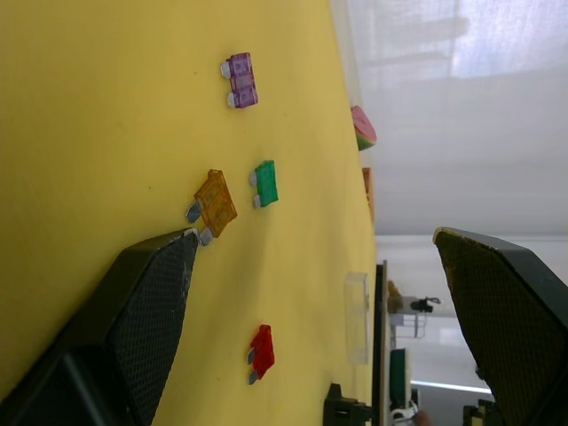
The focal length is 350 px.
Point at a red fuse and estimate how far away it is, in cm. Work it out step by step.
Position in the image: (261, 351)
Endpoints: (259, 327), (261, 378)
Apparent size = √((261 - 259)² + (378 - 327)²) = 51 px
Real size ≈ 2.1 cm
Distance from the camera = focal length × real size / apparent size = 350 × 2.1 / 51 = 14.4 cm
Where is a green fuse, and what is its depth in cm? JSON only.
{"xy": [264, 183], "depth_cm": 14.9}
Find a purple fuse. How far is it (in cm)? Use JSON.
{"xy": [240, 78], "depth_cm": 12.6}
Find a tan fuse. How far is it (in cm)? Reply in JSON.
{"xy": [213, 202], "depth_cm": 11.2}
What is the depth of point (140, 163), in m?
0.085
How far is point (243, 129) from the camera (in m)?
0.138
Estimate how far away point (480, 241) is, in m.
0.078
